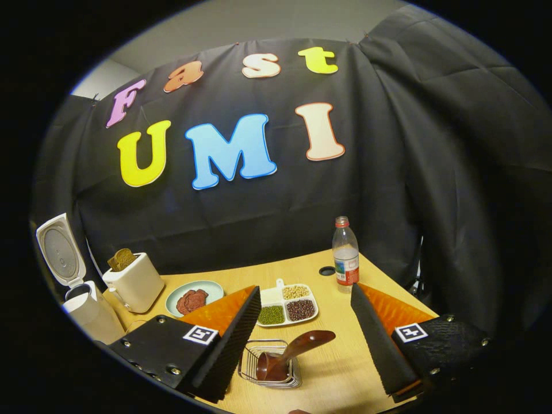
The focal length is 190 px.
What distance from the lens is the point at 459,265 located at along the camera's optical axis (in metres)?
0.365

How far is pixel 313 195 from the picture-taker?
0.741 meters

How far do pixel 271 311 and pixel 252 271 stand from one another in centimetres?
25.6

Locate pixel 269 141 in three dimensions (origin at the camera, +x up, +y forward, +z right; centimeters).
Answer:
(30.0, 71.3, -3.4)

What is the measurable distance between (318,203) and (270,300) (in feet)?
1.541

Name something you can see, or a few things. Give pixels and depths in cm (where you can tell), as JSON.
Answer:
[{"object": "toaster", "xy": [133, 282]}, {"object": "water bottle", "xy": [346, 253]}, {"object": "wire chopstick holder", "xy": [271, 363]}, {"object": "plate", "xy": [210, 289], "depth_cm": 53.3}]

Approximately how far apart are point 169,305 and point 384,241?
2.930 ft

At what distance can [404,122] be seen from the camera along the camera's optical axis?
0.544m

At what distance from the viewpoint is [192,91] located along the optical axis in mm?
672

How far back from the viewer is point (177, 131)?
69.3cm

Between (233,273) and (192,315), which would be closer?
(192,315)

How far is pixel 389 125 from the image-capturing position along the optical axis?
2.048 feet

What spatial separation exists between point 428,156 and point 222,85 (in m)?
0.951

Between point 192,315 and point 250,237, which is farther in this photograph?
point 250,237

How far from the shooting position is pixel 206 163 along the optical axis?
718 mm

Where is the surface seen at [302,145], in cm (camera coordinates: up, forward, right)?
(28.5, 71.6, 10.3)

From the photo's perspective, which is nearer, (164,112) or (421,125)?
(421,125)

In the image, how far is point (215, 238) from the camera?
75.6 centimetres
